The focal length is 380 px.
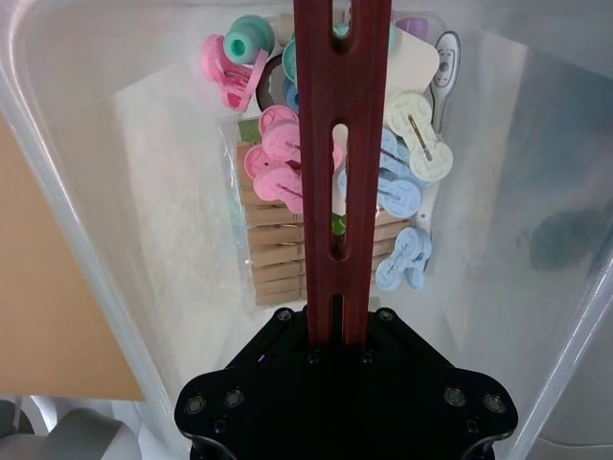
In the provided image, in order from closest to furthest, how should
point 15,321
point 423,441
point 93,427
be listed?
point 423,441, point 15,321, point 93,427

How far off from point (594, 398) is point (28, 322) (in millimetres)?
1335

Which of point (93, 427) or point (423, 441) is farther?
point (93, 427)

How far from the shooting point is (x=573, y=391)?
1037mm

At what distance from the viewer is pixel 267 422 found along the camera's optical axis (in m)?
0.103

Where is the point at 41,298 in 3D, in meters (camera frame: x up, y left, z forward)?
(-0.077, 0.299, 0.423)

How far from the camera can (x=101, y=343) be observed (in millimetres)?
446

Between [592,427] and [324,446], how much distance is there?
1395 millimetres

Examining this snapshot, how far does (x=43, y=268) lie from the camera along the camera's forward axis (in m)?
0.406

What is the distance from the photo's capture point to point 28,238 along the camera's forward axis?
391mm

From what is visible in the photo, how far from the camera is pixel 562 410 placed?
106.8cm

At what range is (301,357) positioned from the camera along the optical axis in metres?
0.123

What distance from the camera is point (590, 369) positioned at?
39.41 inches

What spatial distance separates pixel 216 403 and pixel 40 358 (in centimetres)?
47.8

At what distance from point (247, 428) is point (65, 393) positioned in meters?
0.511

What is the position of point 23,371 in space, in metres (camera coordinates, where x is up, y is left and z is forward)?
(-0.179, 0.357, 0.473)

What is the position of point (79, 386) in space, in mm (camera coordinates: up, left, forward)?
(-200, 289, 478)

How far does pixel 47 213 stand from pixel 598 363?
1264 mm

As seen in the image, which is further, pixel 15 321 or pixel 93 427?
pixel 93 427

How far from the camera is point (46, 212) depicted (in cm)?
37.7

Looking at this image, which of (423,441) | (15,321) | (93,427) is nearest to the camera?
(423,441)

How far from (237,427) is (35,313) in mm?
446

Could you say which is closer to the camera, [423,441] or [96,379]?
[423,441]
